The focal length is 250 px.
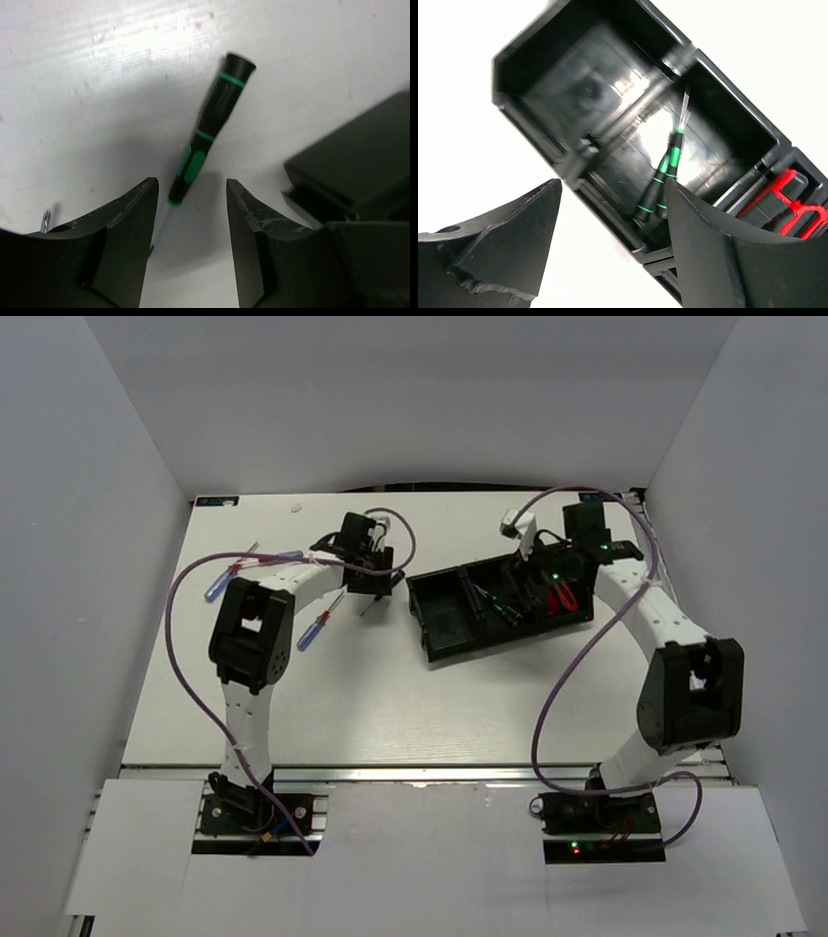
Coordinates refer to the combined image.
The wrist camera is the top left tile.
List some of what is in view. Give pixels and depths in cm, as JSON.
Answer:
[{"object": "tray", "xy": [358, 160], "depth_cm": 13.4}, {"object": "table", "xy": [90, 90], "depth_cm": 14.1}]

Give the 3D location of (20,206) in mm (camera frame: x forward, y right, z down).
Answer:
(152, -110, 31)

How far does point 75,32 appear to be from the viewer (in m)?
0.13

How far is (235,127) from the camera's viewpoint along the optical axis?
0.533 ft

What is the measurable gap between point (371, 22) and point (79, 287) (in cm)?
20.7

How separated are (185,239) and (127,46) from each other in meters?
0.13

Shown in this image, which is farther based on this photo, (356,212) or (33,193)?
(33,193)

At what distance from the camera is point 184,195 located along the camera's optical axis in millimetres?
161

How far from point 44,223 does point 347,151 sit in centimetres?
19.1

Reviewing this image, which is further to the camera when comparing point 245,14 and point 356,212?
point 245,14

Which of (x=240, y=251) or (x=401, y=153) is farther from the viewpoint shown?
(x=401, y=153)

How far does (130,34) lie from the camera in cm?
13.7

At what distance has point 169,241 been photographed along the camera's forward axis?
0.18 m

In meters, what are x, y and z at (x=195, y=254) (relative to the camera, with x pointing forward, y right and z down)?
(0.185, -0.004, 0.073)

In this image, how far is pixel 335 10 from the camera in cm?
15.3

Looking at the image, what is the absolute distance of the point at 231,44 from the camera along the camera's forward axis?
0.484ft

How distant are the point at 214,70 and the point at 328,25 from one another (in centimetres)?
7.7

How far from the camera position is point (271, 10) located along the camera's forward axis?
0.480 ft
